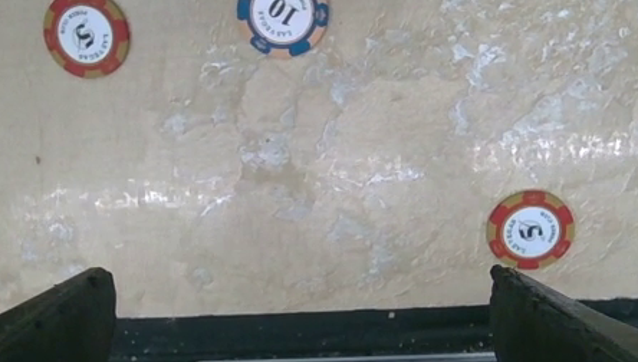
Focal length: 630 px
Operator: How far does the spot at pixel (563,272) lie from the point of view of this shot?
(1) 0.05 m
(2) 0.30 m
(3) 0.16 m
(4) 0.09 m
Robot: 2
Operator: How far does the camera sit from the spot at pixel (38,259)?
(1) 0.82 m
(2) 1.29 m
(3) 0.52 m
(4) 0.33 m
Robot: 4
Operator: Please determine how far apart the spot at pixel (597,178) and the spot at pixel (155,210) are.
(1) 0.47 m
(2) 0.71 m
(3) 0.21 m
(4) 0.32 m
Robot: 3
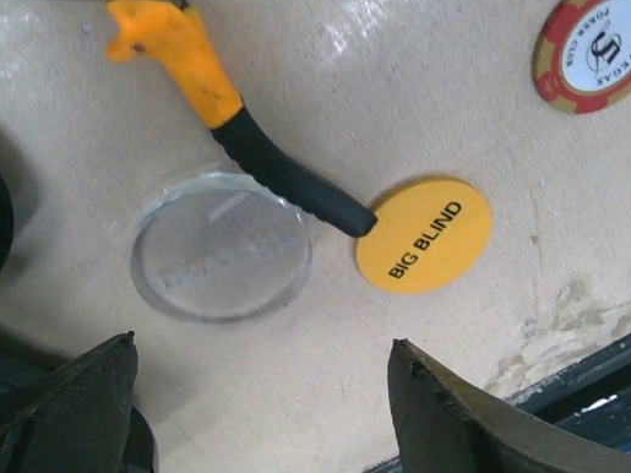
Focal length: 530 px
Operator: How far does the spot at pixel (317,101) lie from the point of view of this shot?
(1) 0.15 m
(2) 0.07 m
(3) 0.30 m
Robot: 1
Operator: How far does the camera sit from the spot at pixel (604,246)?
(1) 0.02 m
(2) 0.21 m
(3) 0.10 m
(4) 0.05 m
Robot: 2
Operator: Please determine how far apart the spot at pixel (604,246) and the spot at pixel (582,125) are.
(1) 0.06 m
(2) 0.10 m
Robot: 1
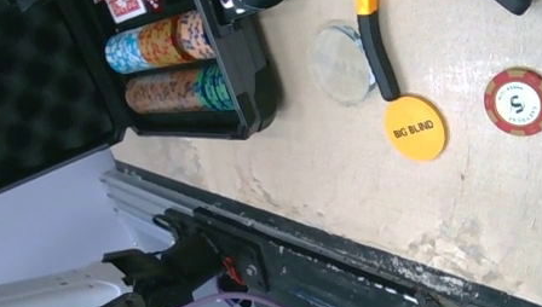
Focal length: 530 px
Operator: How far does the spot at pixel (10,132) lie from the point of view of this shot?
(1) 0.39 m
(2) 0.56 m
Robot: 2
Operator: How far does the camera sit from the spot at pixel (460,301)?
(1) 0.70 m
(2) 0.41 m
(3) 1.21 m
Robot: 2
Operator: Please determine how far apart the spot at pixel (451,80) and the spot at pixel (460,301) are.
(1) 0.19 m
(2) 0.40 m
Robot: 1
